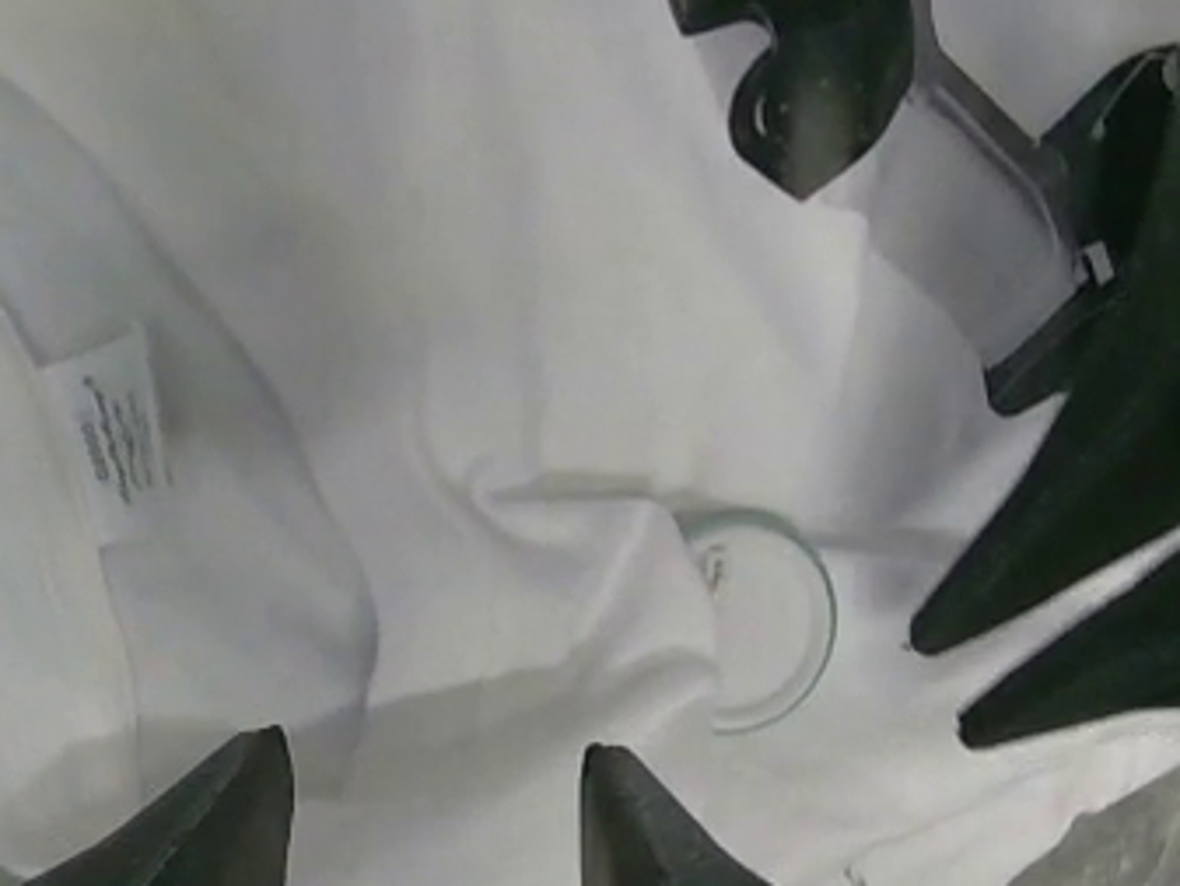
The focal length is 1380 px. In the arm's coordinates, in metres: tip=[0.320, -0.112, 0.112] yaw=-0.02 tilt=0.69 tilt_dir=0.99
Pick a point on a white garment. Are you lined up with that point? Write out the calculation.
White garment: at (197, 61)
Going straight down, the gripper lands at: (223, 539)
Gap right in the picture ≈ -0.001 m
Gap up in the picture ≈ 0.078 m
Picture right, in the arm's axes = (cos(yaw), sin(yaw)) = (cos(-0.02), sin(-0.02)) = (1.000, -0.020)
Picture up, in the arm's axes = (-sin(yaw), cos(yaw)) = (0.020, 1.000)
Move = gap right * picture right + gap up * picture up = -0.001 * (1.000, -0.020) + 0.078 * (0.020, 1.000) = (0.001, 0.078) m
New position = tip + move = (0.320, -0.112) + (0.001, 0.078) = (0.321, -0.034) m
Length of the move = sqrt(0.001^2 + 0.078^2) = 0.078 m
Lined up (within 0.02 m)? 0.078 >= 0.02, so no
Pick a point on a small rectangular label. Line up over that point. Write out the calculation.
Small rectangular label: at (106, 393)
Going straight down, the gripper lands at: (223, 539)
Gap right in the picture ≈ -0.018 m
Gap up in the picture ≈ 0.027 m
Picture right, in the arm's axes = (cos(yaw), sin(yaw)) = (cos(-0.02), sin(-0.02)) = (1.000, -0.020)
Picture up, in the arm's axes = (-sin(yaw), cos(yaw)) = (0.020, 1.000)
Move = gap right * picture right + gap up * picture up = -0.018 * (1.000, -0.020) + 0.027 * (0.020, 1.000) = (-0.017, 0.027) m
New position = tip + move = (0.320, -0.112) + (-0.017, 0.027) = (0.303, -0.085) m
Length of the move = sqrt((-0.017)^2 + 0.027^2) = 0.032 m
Lined up to begin with (within 0.02 m)? 0.032 >= 0.02, so no
